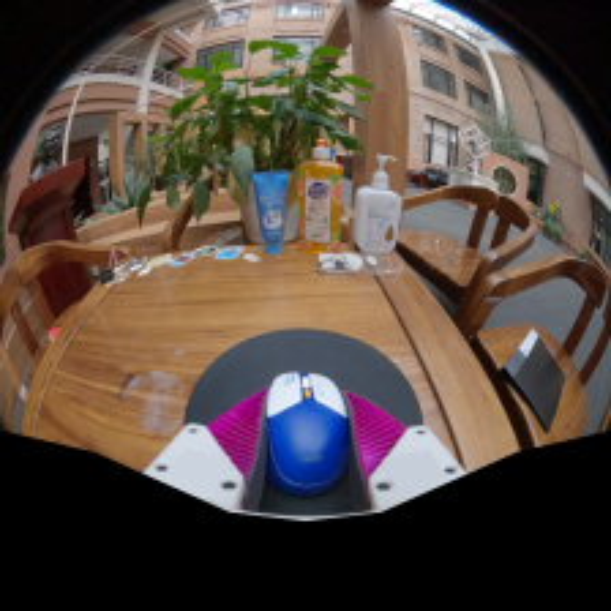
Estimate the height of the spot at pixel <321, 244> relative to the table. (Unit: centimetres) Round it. 2 centimeters
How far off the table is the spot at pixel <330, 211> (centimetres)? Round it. 9 centimeters
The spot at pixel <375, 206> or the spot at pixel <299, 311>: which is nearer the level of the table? The spot at pixel <299, 311>
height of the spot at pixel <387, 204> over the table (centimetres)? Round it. 11 centimeters
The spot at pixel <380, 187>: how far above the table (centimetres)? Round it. 14 centimeters
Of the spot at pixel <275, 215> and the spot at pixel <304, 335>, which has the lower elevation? The spot at pixel <304, 335>
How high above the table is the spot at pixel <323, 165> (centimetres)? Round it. 17 centimeters
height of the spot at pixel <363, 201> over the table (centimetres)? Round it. 11 centimeters
